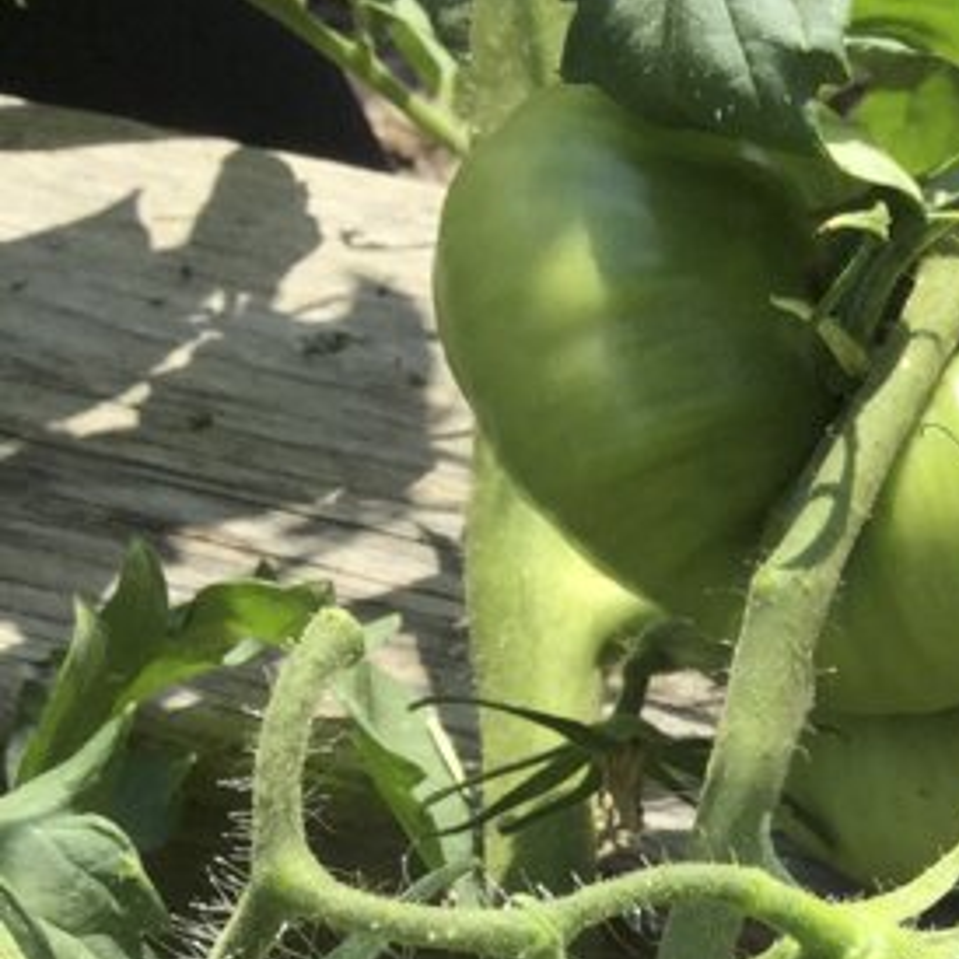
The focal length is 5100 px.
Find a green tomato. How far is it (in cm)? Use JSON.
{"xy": [635, 341], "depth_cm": 63.1}
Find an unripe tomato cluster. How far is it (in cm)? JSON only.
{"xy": [957, 544], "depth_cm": 63.9}
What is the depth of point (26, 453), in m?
0.783
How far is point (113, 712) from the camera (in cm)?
68.2
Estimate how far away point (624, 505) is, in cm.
64.1
